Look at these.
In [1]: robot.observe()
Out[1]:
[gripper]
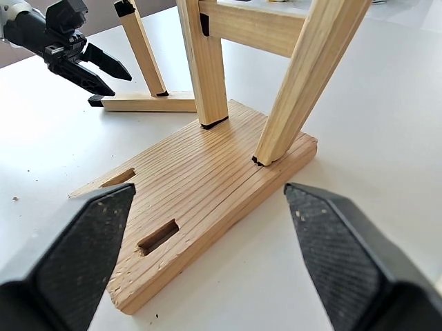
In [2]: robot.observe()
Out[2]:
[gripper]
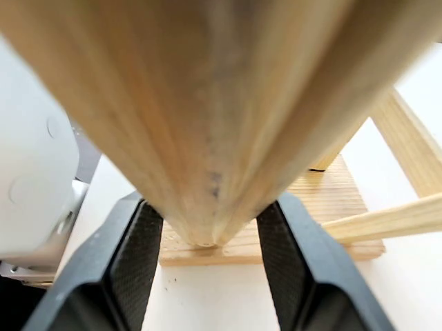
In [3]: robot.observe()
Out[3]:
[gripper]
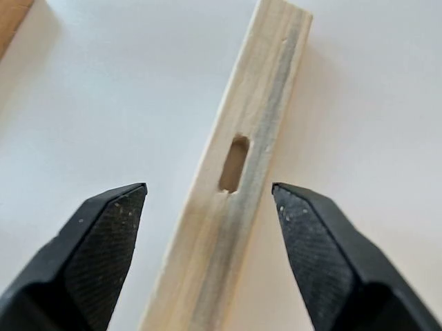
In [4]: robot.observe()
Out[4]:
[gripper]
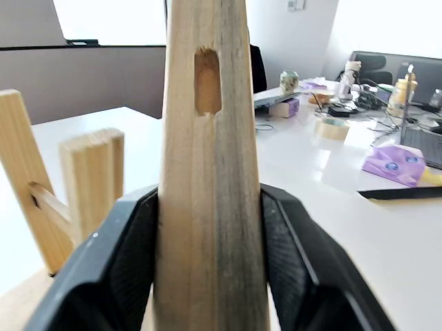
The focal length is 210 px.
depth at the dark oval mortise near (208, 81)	0.093m
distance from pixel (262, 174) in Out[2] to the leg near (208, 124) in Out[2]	0.023m
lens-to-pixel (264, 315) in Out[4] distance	0.073m
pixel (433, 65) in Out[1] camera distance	0.312m
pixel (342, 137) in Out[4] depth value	0.688m
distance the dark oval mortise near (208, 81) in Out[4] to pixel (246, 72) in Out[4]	0.018m
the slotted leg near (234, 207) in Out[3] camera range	0.103m
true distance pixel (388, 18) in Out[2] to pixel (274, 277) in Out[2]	0.073m
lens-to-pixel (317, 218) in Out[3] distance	0.064m
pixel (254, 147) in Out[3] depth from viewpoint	0.109m
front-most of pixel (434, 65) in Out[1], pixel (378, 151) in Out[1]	Pixel (378, 151) in Out[1]
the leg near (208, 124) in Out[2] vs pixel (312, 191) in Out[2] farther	Pixel (312, 191) in Out[2]
